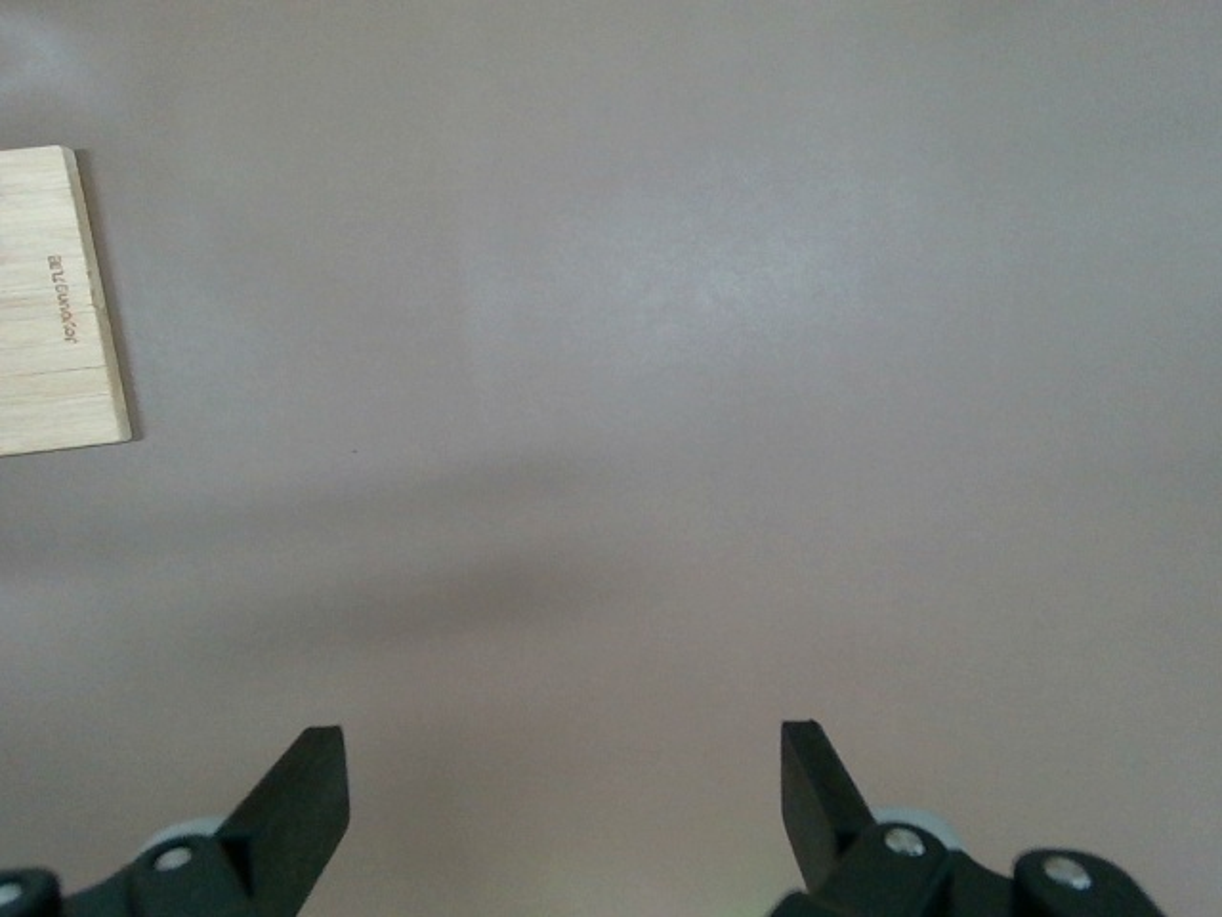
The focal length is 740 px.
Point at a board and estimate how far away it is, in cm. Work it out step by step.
Location: (62, 390)
Endpoints: (65, 149), (65, 447)
Apparent size = 447 − 149 = 298 px
True size ≈ 23.8 cm
Depth = focal length × true size / apparent size = 740 × 23.8 / 298 = 59.1 cm
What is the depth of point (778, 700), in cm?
67.0
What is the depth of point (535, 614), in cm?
65.5
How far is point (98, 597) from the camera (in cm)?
64.4
